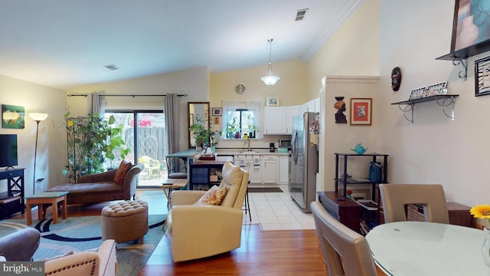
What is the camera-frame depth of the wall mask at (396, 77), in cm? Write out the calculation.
Opposite edges: (396, 66), (396, 91)
Real size parallel to the image plane ≈ 31.1 cm
Size in pixels = 91 − 66 = 25 px
Focal length ≈ 230 px
Depth = focal length × real size ÷ size in pixels = 230 × 31.1 ÷ 25 = 286.1 cm
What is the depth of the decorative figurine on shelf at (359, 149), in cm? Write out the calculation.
Opposite edges: (355, 145), (364, 153)
Real size parallel to the image plane ≈ 16.2 cm
Size in pixels = √((364 − 355)² + (153 − 145)²) = 12 px
Depth = focal length × real size ÷ size in pixels = 230 × 16.2 ÷ 12 = 310.5 cm
